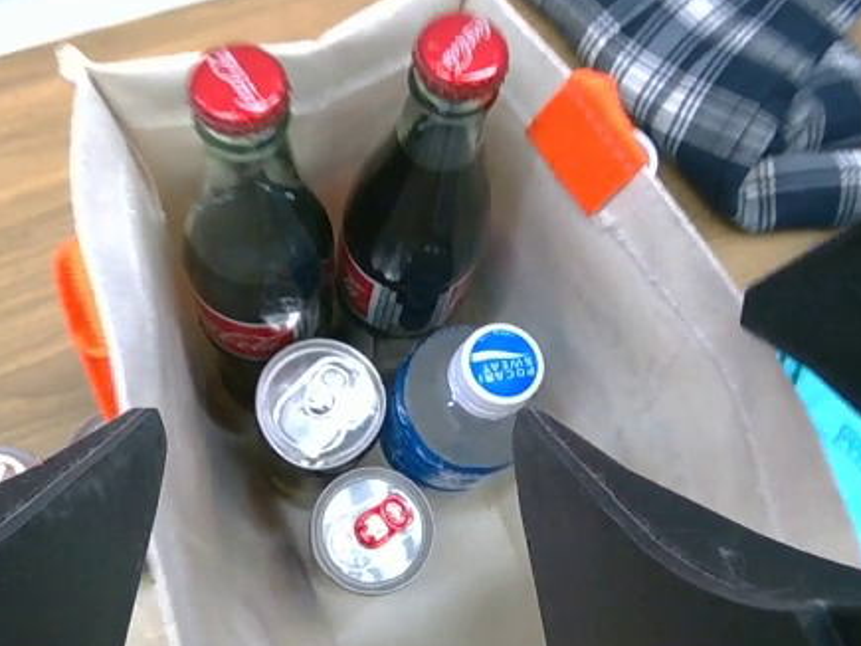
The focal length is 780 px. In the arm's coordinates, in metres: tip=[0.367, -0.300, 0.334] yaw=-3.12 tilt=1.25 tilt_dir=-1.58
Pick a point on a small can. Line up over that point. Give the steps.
Small can: pixel (371, 518)
Where the gripper would land: (312, 537)
Error right in the picture ≈ 0.024 m
Error up in the picture ≈ 0.007 m
Picture right, in the arm's axes = (cos(yaw), sin(yaw)) = (cos(-3.12), sin(-3.12)) = (-1.000, -0.022)
Picture up, in the arm's axes = (-sin(yaw), cos(yaw)) = (0.022, -1.000)
Move = error right · picture right + error up · picture up = 0.024 · (-1.000, -0.022) + 0.007 · (0.022, -1.000) = (-0.024, -0.008) m
Target = tip + move = (0.367, -0.300) + (-0.024, -0.008) = (0.343, -0.308) m
Distance to move = √((-0.024)² + (-0.008)²) = 0.025 m
Lined up before moving (within 0.02 m)? 0.025 ≥ 0.02, so no
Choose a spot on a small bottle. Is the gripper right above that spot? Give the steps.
Small bottle: pixel (468, 379)
Where the gripper would land: (312, 537)
Error right in the picture ≈ 0.051 m
Error up in the picture ≈ 0.045 m
Picture right, in the arm's axes = (cos(yaw), sin(yaw)) = (cos(-3.12), sin(-3.12)) = (-1.000, -0.022)
Picture up, in the arm's axes = (-sin(yaw), cos(yaw)) = (0.022, -1.000)
Move = error right · picture right + error up · picture up = 0.051 · (-1.000, -0.022) + 0.045 · (0.022, -1.000) = (-0.050, -0.046) m
Target = tip + move = (0.367, -0.300) + (-0.050, -0.046) = (0.317, -0.346) m
Distance to move = √((-0.050)² + (-0.046)²) = 0.068 m
Lined up (within 0.02 m)? 0.068 ≥ 0.02, so no
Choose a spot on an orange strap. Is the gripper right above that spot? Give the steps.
Orange strap: pixel (582, 131)
Where the gripper would land: (312, 537)
Error right in the picture ≈ 0.081 m
Error up in the picture ≈ 0.114 m
Picture right, in the arm's axes = (cos(yaw), sin(yaw)) = (cos(-3.12), sin(-3.12)) = (-1.000, -0.022)
Picture up, in the arm's axes = (-sin(yaw), cos(yaw)) = (0.022, -1.000)
Move = error right · picture right + error up · picture up = 0.081 · (-1.000, -0.022) + 0.114 · (0.022, -1.000) = (-0.078, -0.116) m
Target = tip + move = (0.367, -0.300) + (-0.078, -0.116) = (0.289, -0.416) m
Distance to move = √((-0.078)² + (-0.116)²) = 0.140 m
Lined up (within 0.02 m)? 0.140 ≥ 0.02, so no
